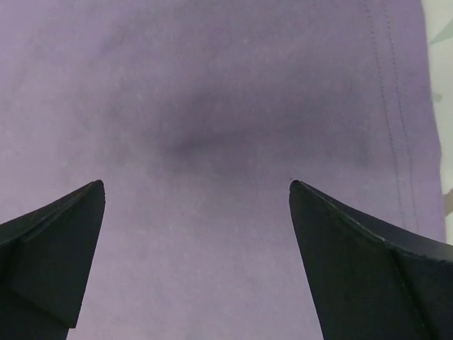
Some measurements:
[INFO] the purple cloth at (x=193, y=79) distance from fingertips (cm): 5.6
